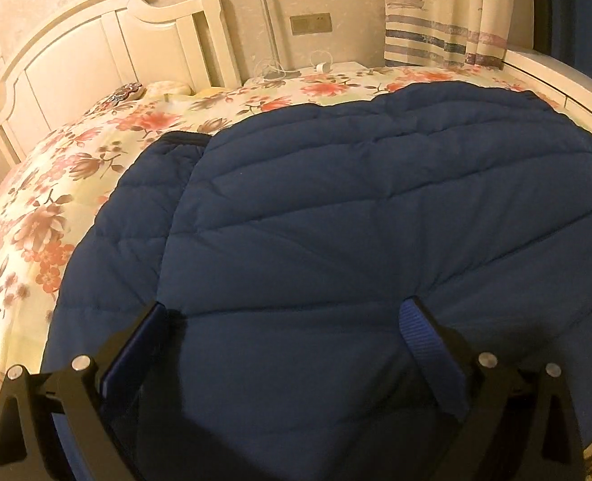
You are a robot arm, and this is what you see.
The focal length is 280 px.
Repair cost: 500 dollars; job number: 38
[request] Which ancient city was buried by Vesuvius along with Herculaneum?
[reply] Pompeii
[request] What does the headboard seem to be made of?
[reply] Painted wood
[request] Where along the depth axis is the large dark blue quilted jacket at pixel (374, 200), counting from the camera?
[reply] About 5.6 inches
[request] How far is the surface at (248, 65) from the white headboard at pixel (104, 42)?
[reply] About 27.4 inches
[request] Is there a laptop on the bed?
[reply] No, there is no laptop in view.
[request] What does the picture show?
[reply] A dark blue quilted item is spread over a bed with a floral cover, with a pale headboard behind it and gripper fingers at the bottom of the view.
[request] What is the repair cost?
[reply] 500 dollars
